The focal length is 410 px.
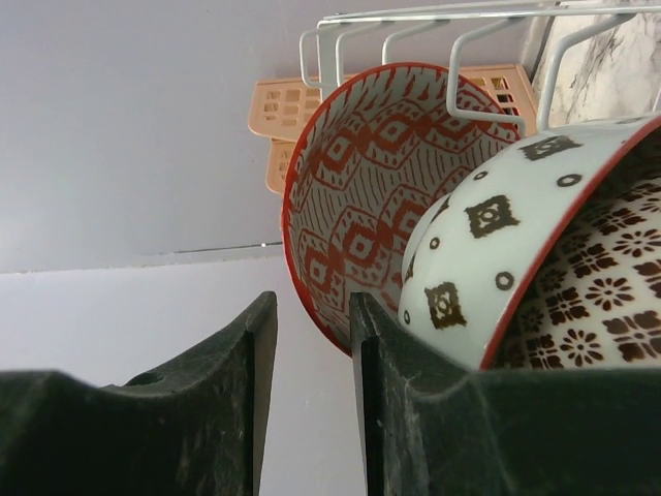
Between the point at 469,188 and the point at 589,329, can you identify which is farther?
the point at 469,188

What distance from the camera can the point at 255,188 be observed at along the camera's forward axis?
58.1 cm

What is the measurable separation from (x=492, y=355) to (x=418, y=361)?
0.57 inches

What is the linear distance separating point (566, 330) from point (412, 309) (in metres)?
0.04

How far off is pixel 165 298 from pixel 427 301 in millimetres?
655

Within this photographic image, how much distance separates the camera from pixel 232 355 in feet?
0.29

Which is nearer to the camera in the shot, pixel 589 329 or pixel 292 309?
pixel 589 329

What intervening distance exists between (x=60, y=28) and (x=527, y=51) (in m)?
0.46

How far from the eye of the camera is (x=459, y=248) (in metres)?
0.09

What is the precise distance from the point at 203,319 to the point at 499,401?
2.155ft

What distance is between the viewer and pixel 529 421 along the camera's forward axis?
3.2 centimetres

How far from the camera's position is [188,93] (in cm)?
45.2

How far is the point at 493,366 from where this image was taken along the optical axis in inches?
3.18

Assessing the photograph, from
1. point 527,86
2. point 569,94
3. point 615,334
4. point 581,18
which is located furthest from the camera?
point 527,86

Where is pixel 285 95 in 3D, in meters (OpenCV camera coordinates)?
(-0.048, -0.158, 0.414)

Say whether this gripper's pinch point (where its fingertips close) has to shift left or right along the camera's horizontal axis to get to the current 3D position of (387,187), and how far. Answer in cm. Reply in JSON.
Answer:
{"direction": "right", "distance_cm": 3.2}

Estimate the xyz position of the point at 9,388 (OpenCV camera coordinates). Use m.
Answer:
(-0.027, 0.011, 0.033)

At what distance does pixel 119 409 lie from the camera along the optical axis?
0.04 meters

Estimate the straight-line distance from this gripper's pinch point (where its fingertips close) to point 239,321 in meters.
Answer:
0.04

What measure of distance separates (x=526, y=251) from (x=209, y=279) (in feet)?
2.16

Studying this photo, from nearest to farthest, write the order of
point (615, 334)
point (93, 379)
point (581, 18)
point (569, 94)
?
point (615, 334) < point (581, 18) < point (569, 94) < point (93, 379)

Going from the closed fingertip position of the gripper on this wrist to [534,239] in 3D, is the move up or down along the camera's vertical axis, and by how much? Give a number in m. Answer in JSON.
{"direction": "up", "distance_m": 0.020}

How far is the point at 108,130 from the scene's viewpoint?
1.609ft

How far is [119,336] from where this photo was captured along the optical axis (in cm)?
64.3

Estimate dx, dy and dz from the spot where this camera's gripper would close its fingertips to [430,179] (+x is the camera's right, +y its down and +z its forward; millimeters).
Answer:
(53, -51, 42)

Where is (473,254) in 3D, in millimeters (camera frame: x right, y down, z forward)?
(31, 1, 88)
